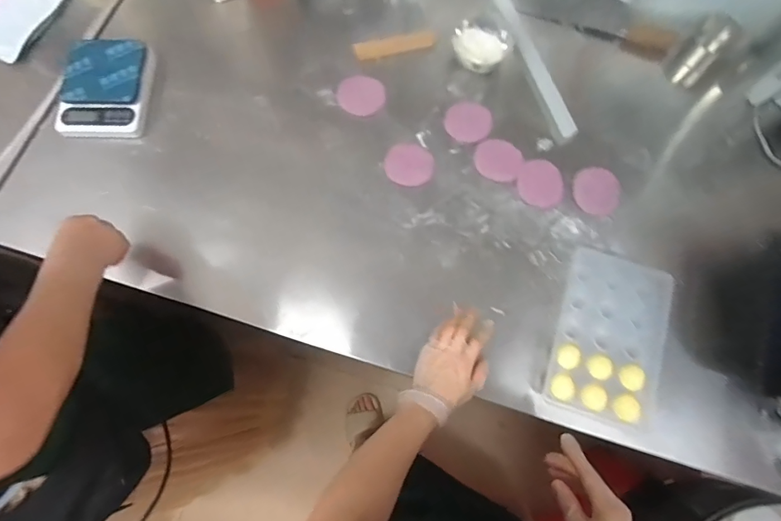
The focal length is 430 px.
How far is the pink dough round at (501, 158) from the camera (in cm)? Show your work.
Edge pixels: (473, 160), (524, 160)
Actual size ≈ 8.6 cm
Apparent size = 524 − 473 = 51 px
Distance = focal length × actual size / apparent size = 430 × 8.6 / 51 = 72.5 cm
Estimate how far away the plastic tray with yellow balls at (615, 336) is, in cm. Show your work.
Edge pixels: (627, 260), (594, 415)
Actual size ≈ 23.8 cm
Apparent size = √((627 − 594)² + (415 − 260)²) = 158 px
Distance = focal length × actual size / apparent size = 430 × 23.8 / 158 = 64.8 cm
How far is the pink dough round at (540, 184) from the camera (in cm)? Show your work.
Edge pixels: (540, 159), (540, 208)
Actual size ≈ 8.3 cm
Apparent size = 208 − 159 = 49 px
Distance = focal length × actual size / apparent size = 430 × 8.3 / 49 = 72.8 cm
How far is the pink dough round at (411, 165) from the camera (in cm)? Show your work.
Edge pixels: (383, 165), (434, 165)
Actual size ≈ 8.7 cm
Apparent size = 434 − 383 = 51 px
Distance = focal length × actual size / apparent size = 430 × 8.7 / 51 = 73.4 cm
